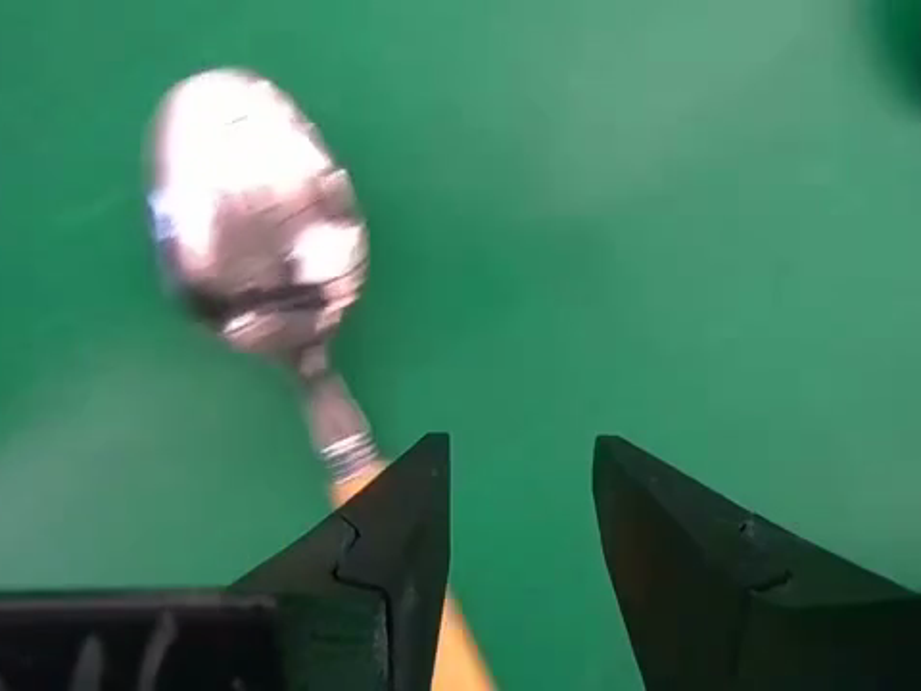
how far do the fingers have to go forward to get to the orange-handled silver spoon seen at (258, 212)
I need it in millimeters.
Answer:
24 mm forward.
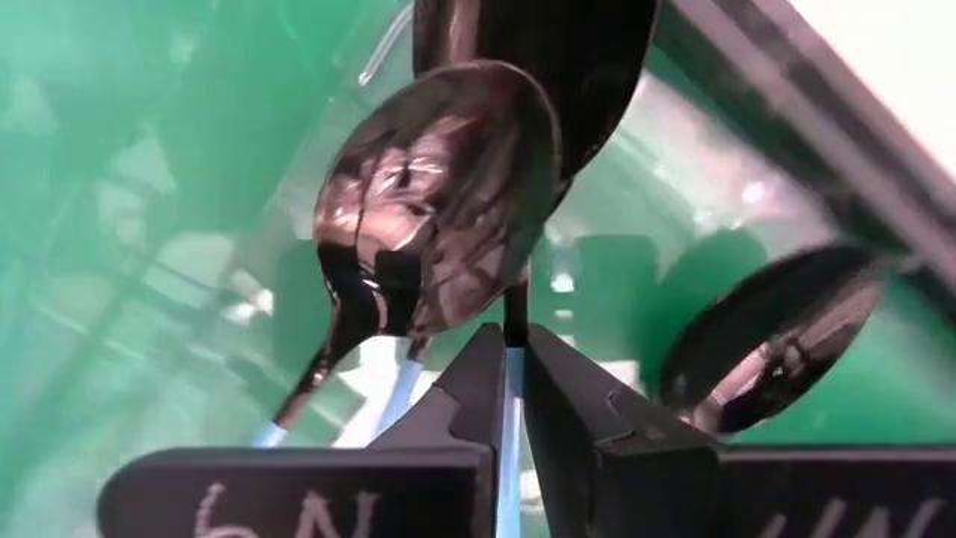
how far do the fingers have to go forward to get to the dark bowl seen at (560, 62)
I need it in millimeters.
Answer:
11 mm forward.
